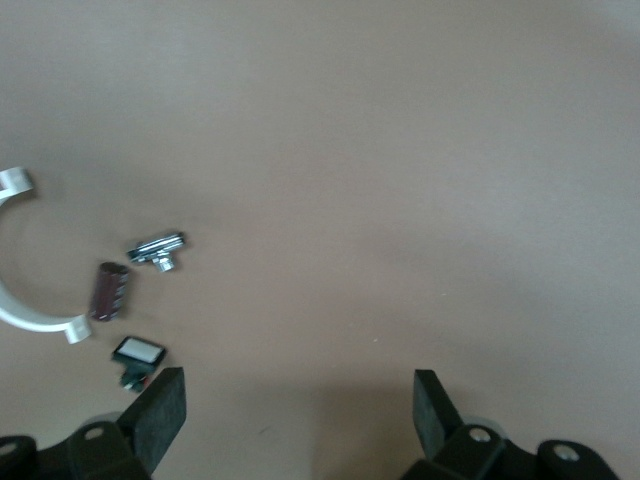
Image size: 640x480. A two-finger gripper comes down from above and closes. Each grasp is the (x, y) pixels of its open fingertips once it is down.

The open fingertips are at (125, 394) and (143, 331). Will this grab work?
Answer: Yes

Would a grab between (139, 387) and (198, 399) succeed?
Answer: No

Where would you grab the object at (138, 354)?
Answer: [[104, 340], [170, 374]]

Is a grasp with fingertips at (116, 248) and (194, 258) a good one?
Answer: Yes

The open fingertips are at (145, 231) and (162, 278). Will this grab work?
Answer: Yes

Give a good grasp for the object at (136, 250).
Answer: [[153, 228], [173, 276]]

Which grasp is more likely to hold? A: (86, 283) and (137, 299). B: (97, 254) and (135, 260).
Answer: A

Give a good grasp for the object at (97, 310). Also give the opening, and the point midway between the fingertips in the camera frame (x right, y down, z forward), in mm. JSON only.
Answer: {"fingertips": [[91, 284], [133, 296]], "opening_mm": 48, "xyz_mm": [-239, 52, 436]}

